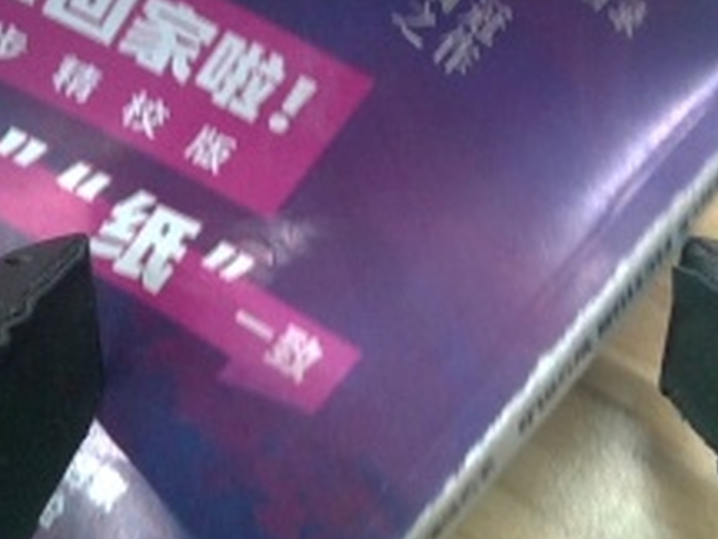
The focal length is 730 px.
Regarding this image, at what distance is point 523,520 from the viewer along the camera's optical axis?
0.112 m

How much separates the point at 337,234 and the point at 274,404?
24mm

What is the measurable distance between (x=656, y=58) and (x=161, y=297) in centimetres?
7.5

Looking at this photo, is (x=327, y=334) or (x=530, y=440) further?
(x=530, y=440)

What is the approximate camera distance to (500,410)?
0.083 metres

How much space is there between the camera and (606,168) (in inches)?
3.92

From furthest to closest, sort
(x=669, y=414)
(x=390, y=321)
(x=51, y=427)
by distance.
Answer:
1. (x=669, y=414)
2. (x=390, y=321)
3. (x=51, y=427)

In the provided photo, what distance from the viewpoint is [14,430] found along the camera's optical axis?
0.210 feet

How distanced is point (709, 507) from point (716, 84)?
2.36 inches

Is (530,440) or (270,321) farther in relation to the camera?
(530,440)

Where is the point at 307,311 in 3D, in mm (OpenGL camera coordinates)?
(-7, -6, -98)

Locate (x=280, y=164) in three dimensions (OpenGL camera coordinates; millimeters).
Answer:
(-12, 16, -106)

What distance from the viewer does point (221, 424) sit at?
9.5cm

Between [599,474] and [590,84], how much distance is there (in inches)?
2.29

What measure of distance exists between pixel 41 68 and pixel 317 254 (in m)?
0.048

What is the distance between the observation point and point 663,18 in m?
0.098

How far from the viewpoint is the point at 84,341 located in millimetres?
79

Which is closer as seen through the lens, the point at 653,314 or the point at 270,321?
the point at 270,321

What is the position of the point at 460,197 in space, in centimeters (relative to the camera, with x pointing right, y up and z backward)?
(1.4, 1.0, -10.0)

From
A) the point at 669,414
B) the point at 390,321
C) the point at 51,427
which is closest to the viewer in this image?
the point at 51,427

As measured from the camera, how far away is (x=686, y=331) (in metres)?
0.082

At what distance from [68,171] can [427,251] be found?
0.055 metres

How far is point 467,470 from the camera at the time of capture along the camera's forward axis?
0.268 ft
